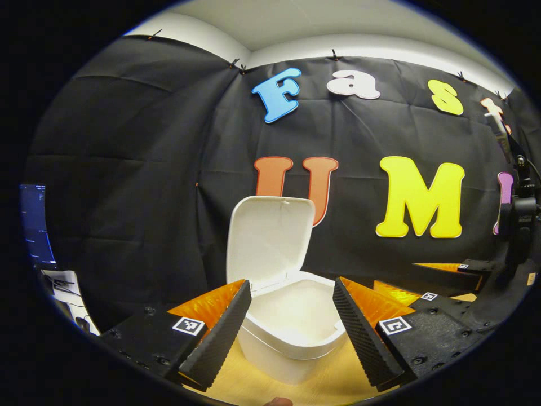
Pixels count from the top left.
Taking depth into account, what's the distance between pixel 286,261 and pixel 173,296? The distance is about 0.617 m.
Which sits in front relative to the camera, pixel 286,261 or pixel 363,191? Pixel 286,261 is nearer the lens.
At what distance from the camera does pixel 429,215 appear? 0.402 m.
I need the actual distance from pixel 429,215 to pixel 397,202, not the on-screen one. approx 0.131 m
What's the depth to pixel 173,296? Maybe 0.597 m.
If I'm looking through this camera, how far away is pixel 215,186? Roughly 0.687 m.
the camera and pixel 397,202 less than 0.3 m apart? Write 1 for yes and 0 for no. 0
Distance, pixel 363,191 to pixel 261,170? Around 0.357 m.
